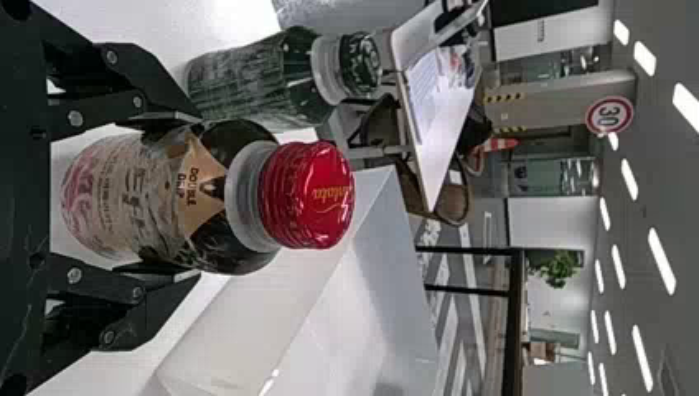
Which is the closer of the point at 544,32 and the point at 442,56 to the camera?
the point at 442,56

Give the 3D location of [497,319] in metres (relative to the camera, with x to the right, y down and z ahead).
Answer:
(2.912, 2.432, 7.035)

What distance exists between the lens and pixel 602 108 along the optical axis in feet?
13.44

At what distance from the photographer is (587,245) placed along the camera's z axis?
1031.7 centimetres

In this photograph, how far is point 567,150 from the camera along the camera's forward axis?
1064.6cm

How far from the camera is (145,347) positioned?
22.3 centimetres

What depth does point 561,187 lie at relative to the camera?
34.760 ft

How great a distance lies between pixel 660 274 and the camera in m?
5.62

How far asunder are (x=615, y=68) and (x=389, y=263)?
1029.0cm

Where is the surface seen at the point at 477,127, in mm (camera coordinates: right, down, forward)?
(703, -381, 1969)

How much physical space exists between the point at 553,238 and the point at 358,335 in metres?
11.96

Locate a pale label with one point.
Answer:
[106,198]

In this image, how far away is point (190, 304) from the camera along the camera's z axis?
25.4 centimetres

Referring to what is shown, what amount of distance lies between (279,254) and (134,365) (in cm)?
12.0

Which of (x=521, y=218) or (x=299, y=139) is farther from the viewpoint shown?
(x=521, y=218)

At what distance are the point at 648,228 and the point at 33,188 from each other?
797.0 cm

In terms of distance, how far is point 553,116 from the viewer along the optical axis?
750.7 centimetres

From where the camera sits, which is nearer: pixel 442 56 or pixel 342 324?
pixel 342 324
